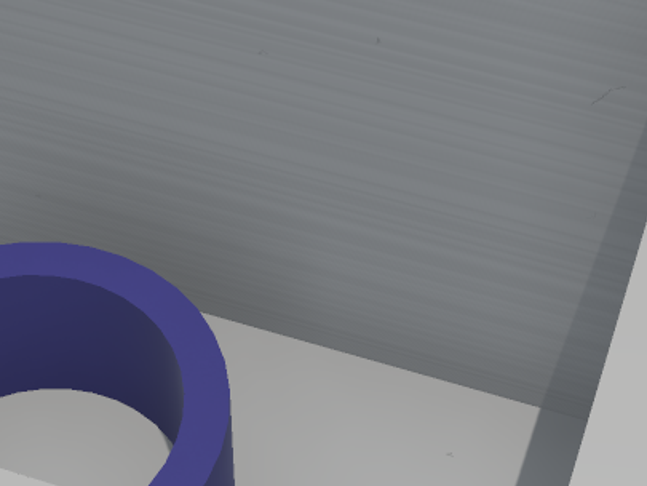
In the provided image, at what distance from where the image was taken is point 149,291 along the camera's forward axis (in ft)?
1.472

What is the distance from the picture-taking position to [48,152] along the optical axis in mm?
474

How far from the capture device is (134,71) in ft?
1.442

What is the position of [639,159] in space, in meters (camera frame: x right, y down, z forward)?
(0.069, -0.018, 0.406)

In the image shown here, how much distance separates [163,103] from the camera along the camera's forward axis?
44.5 centimetres

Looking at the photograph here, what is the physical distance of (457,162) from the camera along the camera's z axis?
426mm

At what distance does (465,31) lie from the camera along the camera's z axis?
15.52 inches

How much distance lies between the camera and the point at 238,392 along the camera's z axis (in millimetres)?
488

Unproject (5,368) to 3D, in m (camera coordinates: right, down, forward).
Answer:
(-0.082, 0.032, 0.478)

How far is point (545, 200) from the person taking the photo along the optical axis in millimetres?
426

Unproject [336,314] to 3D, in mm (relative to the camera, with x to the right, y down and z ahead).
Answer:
(3, 19, 485)

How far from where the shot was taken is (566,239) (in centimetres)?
43.3
